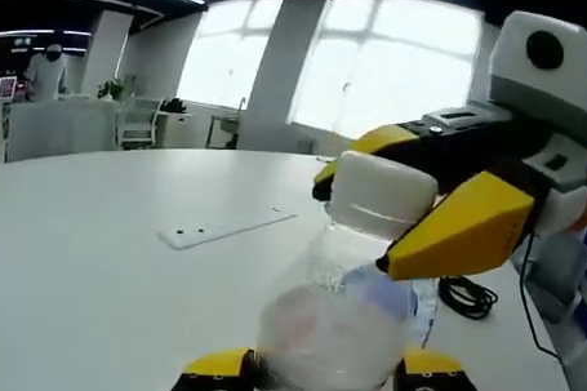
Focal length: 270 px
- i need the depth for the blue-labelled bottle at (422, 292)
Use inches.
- 14 in
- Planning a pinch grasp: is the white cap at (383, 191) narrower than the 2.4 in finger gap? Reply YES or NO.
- YES
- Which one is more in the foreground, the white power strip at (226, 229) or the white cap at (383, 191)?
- the white cap
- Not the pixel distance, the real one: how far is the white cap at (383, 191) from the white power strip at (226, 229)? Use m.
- 0.37 m
